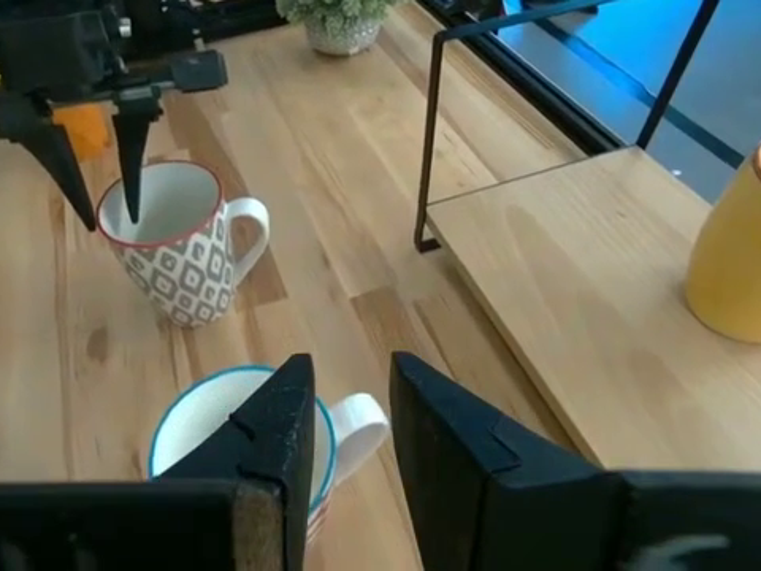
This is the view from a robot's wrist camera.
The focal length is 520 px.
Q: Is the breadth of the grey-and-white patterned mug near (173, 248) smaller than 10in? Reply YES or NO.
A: YES
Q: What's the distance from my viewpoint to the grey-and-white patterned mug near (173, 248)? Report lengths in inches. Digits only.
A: 12.6
